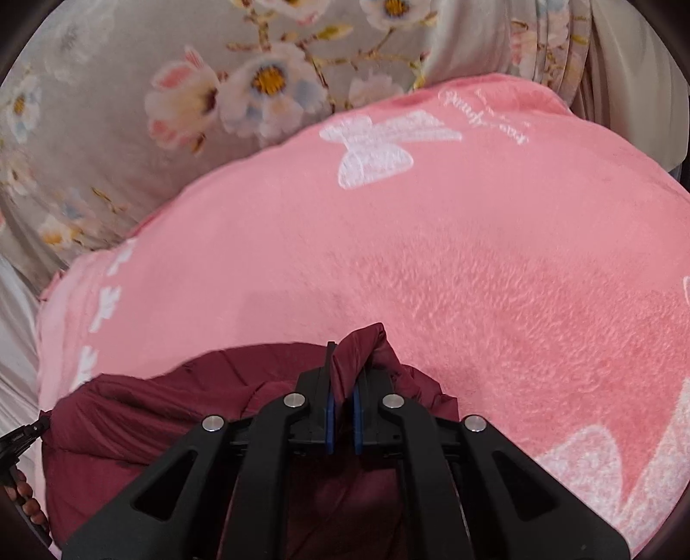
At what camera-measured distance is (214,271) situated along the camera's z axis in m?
0.300

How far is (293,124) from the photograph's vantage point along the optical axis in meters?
0.489

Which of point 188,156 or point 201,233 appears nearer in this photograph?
point 201,233

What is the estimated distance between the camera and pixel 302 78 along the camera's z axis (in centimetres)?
40.8

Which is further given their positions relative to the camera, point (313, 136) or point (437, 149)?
point (313, 136)

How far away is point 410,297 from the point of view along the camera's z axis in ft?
0.615

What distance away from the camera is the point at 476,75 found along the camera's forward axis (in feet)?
1.367

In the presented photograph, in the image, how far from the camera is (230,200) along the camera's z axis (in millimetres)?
398

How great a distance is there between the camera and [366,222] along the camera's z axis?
0.262 metres

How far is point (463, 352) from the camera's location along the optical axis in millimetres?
147

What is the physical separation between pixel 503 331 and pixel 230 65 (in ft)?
1.827

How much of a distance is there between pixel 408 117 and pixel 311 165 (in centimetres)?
22.7

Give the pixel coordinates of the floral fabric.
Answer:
(130, 108)

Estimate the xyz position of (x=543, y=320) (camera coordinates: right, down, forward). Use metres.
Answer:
(0.131, 0.028, 0.137)

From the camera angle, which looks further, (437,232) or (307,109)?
(307,109)

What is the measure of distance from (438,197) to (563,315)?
169 mm

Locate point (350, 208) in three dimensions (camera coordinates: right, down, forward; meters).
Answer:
(0.006, -0.078, 0.287)

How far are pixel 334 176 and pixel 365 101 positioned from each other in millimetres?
287
